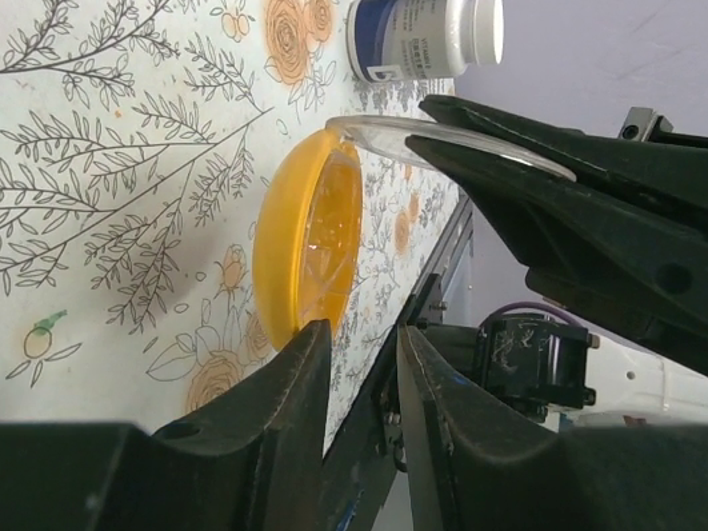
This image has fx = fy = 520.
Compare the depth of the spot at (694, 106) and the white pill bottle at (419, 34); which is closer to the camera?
the white pill bottle at (419, 34)
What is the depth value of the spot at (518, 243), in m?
0.184 m
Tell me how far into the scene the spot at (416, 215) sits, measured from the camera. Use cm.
48.3 cm
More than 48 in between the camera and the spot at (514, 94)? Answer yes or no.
no
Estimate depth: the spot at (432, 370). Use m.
0.104 m
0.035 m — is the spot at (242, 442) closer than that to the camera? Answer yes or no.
no
